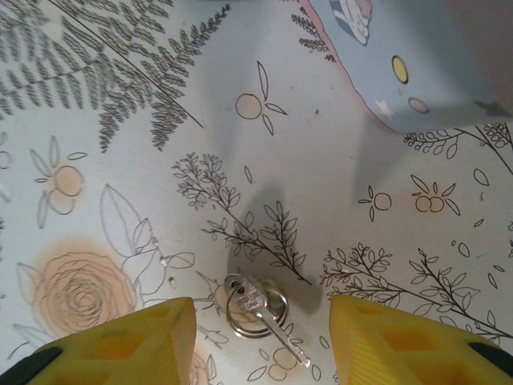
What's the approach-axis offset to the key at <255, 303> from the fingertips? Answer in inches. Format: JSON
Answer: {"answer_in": 0.5}
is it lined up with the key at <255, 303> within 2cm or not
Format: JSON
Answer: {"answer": true}
